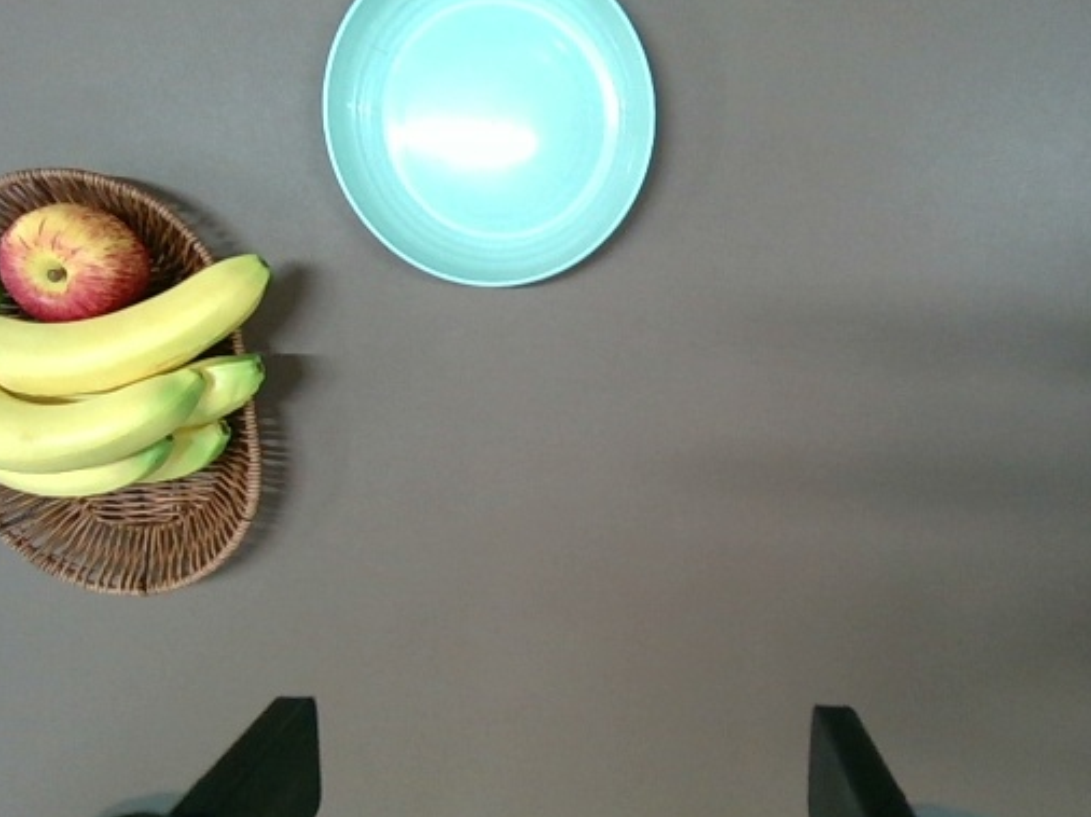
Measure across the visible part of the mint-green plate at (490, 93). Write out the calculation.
Real span ≈ 19.7 cm
Edges: (324, 111), (654, 111)
Span in the image = 654 - 324 = 330 px
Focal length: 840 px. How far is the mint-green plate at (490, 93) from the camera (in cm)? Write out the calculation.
Depth = focal length · real span / span in the image = 840 · 19.7 / 330 = 50.1 cm
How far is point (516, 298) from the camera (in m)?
0.55
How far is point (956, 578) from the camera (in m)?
0.59
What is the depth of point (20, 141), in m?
0.53
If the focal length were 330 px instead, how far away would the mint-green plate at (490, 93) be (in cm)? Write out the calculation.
Depth = focal length · real span / span in the image = 330 · 19.7 / 330 = 19.7 cm
